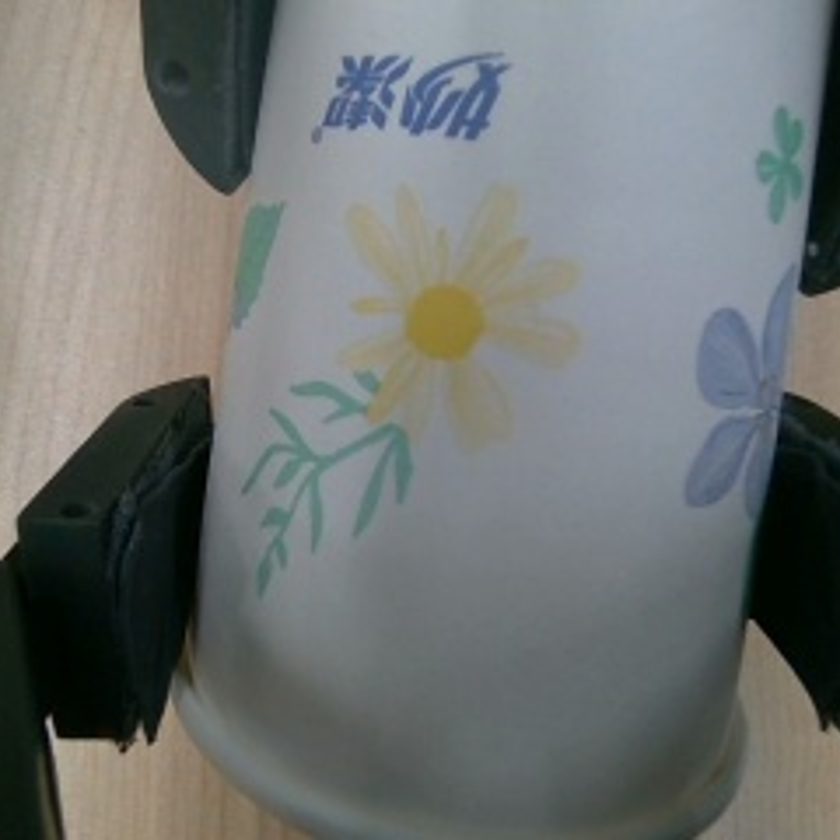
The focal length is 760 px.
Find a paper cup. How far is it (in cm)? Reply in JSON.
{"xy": [523, 236], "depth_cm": 5.4}
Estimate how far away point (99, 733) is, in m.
0.07
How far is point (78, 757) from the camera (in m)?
0.13
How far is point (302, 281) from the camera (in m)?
0.06
